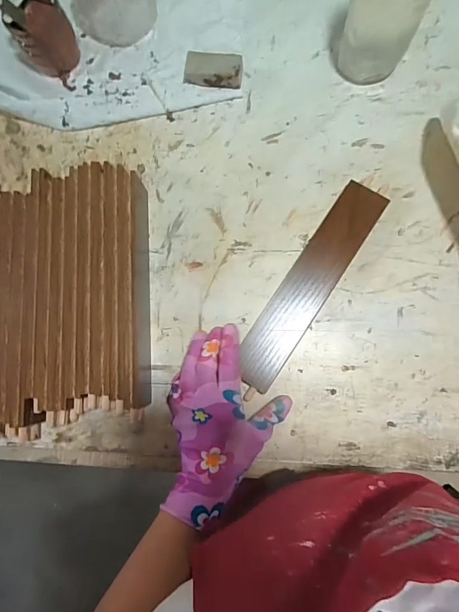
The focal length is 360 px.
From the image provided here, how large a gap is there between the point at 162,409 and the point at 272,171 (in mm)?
313

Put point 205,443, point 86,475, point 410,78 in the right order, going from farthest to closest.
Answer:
point 86,475
point 410,78
point 205,443

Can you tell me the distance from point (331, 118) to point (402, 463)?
0.403 metres

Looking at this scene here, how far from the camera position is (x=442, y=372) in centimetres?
39.3

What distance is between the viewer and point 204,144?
0.453 metres

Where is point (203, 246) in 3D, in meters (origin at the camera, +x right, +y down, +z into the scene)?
(-0.032, -0.071, 0.432)

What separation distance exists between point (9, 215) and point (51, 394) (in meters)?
0.205

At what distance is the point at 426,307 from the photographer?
405 millimetres

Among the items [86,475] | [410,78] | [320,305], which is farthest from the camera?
[86,475]

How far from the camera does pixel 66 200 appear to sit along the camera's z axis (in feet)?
1.309

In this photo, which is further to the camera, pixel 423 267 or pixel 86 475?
pixel 86 475

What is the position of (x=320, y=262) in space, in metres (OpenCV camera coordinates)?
(0.103, -0.049, 0.414)

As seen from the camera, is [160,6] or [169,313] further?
[160,6]

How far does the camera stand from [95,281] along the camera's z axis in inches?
15.04

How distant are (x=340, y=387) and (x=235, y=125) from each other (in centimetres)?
33.9

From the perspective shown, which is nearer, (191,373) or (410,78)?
(191,373)

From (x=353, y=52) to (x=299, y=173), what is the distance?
13.8 centimetres

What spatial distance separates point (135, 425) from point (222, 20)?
0.522 metres

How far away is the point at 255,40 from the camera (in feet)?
1.548

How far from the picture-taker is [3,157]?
0.467 m

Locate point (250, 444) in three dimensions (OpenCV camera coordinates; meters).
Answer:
(0.020, 0.138, 0.356)

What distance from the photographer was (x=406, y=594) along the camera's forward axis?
18.5cm

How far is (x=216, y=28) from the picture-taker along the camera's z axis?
0.476 meters
